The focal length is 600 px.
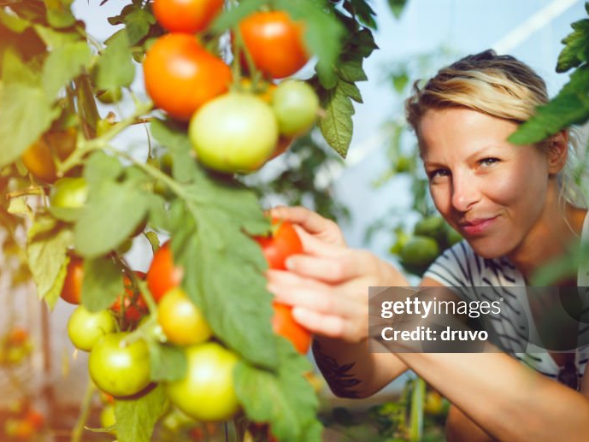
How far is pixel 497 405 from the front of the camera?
67 cm

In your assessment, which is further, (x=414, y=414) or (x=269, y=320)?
(x=414, y=414)

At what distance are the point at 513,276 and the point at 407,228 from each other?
0.94 m

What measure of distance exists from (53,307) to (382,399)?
7.84 feet

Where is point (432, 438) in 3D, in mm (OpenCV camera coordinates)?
(443, 696, 1924)

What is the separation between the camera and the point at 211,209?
0.46 m

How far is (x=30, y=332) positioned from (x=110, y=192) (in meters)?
2.64

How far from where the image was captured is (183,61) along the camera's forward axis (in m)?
0.47

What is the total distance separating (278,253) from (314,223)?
0.14 m

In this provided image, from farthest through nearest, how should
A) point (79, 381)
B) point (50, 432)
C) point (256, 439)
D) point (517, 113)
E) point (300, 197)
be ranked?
point (79, 381), point (300, 197), point (50, 432), point (517, 113), point (256, 439)

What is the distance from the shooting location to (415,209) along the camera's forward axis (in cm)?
192

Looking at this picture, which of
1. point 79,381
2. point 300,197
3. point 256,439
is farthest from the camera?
point 79,381

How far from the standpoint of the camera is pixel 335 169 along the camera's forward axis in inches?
116

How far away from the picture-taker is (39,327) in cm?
287

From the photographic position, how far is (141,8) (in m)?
0.66

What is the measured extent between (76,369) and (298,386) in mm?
2758

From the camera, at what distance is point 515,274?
4.05 feet

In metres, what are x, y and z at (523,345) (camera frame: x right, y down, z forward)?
(0.48, 0.26, 1.27)

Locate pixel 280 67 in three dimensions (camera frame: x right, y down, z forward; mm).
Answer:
(-11, -126, 491)

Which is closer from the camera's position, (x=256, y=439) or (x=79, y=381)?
(x=256, y=439)

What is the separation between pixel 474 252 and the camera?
52.4 inches

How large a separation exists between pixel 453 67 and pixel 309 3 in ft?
2.47

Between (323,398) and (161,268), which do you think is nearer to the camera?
(161,268)
